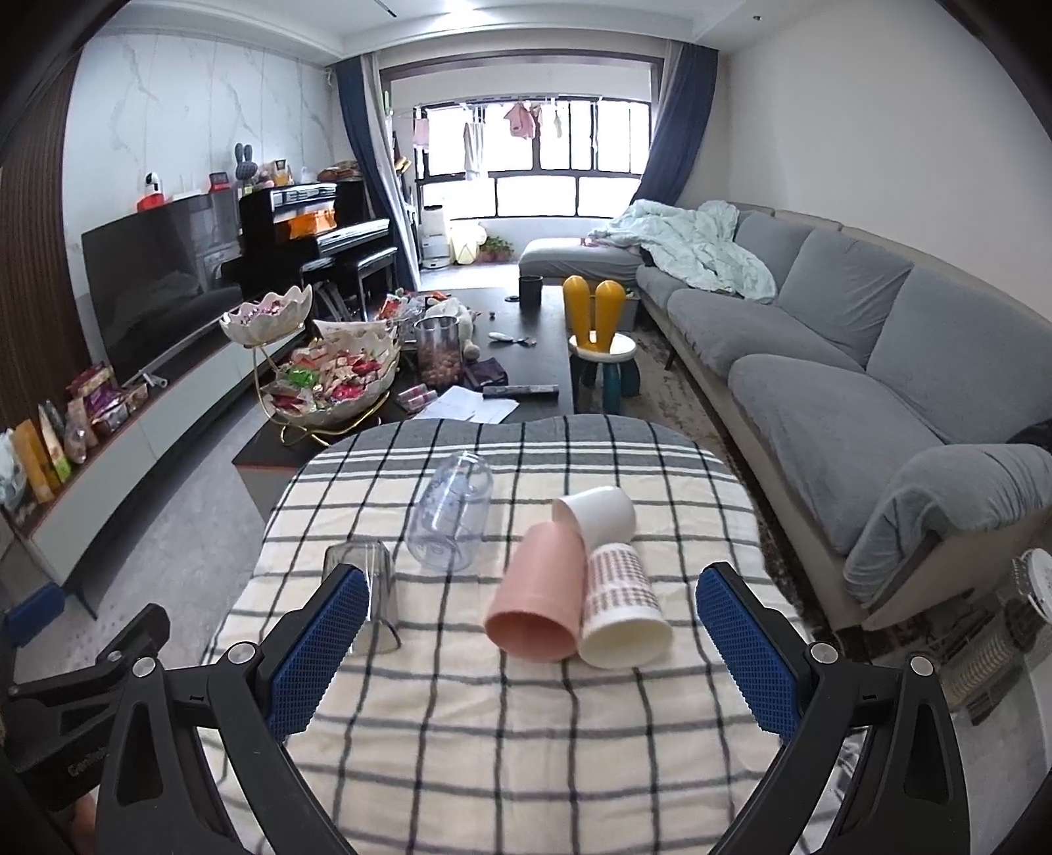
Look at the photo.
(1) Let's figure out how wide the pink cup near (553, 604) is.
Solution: 6.3 cm
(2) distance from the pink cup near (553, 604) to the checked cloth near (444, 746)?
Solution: 14.2 cm
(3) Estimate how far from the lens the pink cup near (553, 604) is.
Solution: 27.6 cm
